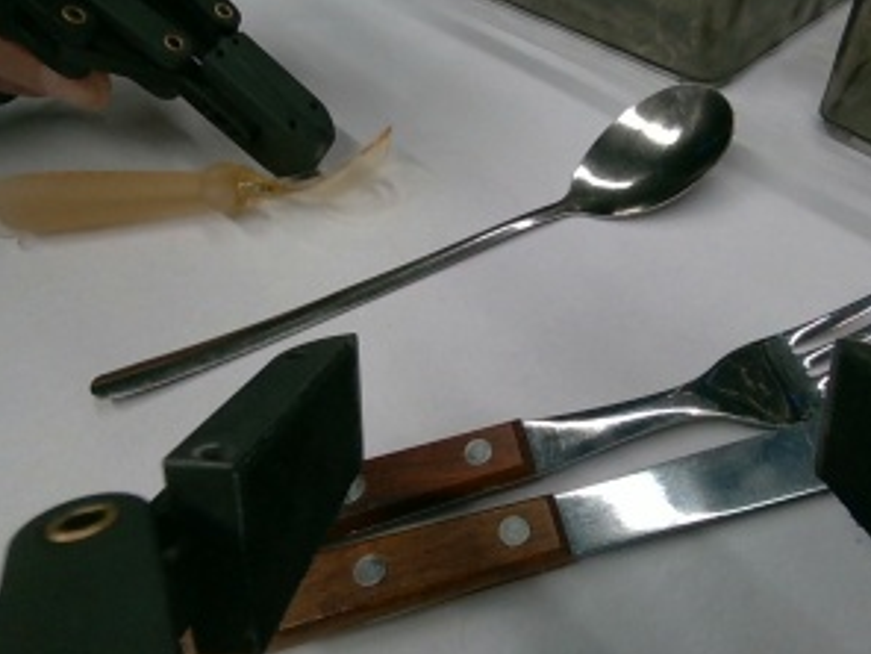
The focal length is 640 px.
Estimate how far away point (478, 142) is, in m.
0.209
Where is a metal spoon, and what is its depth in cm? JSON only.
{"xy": [663, 142], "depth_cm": 17.5}
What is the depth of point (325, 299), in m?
0.171
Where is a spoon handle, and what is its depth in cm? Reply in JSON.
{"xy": [157, 372], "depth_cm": 16.0}
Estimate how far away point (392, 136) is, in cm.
21.6
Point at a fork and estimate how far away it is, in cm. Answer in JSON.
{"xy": [763, 387], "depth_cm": 14.0}
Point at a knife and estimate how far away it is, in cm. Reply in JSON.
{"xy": [395, 572], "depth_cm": 11.7}
